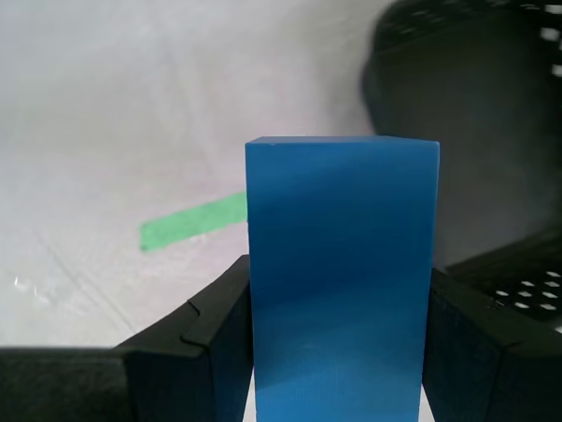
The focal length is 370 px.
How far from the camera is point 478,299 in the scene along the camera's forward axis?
2.90 inches

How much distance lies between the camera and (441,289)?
7.9cm

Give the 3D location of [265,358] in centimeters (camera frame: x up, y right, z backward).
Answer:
(-3.4, -0.3, -8.4)

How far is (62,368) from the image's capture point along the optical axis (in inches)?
1.39

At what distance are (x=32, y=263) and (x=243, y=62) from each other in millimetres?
195

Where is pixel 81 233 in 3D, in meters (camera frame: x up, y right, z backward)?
(-0.015, -0.133, -0.249)

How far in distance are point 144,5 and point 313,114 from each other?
129mm

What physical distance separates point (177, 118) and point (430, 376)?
214mm

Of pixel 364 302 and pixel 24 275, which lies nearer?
pixel 364 302

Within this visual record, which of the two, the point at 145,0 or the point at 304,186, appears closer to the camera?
the point at 304,186

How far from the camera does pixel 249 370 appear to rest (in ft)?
0.28

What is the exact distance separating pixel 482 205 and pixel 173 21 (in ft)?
0.78

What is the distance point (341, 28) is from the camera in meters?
0.24

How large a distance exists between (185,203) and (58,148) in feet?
0.29

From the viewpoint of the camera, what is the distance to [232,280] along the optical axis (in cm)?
8.6

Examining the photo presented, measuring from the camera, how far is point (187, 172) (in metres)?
0.24

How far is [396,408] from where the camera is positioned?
0.09 m

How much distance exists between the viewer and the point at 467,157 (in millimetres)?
241

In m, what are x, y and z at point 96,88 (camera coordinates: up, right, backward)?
(0.080, -0.119, -0.241)

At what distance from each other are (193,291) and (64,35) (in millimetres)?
186

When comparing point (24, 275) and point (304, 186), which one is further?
point (24, 275)
